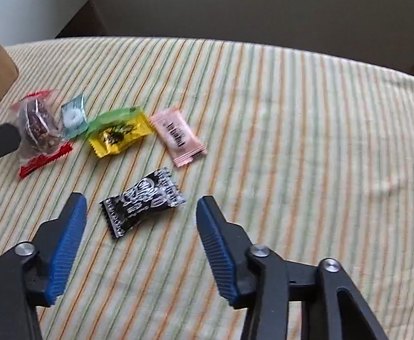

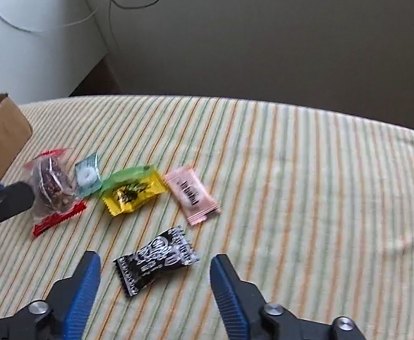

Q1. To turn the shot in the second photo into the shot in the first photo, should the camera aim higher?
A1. no

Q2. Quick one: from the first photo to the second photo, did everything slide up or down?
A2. down

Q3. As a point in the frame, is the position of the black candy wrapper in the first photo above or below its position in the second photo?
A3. above

